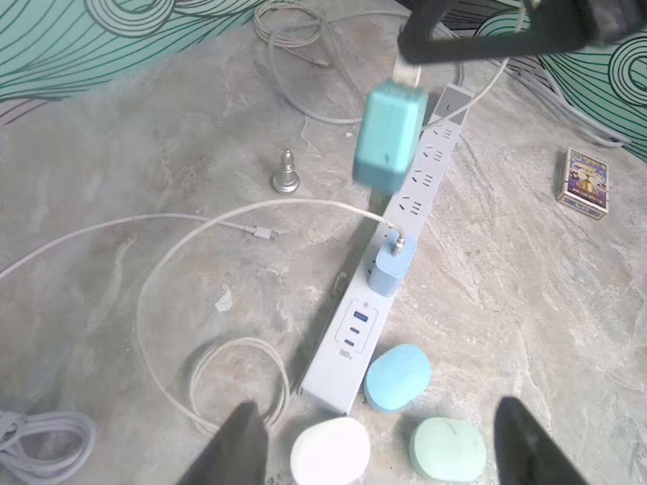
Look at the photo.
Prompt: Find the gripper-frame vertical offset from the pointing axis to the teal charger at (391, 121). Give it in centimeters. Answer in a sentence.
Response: The up/down offset of the teal charger at (391, 121) from the tool axis, in the gripper's frame, is 3.3 cm up.

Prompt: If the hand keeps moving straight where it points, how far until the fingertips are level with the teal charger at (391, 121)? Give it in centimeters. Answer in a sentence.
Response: The axial distance from the jaws to the teal charger at (391, 121) is 10.9 cm.

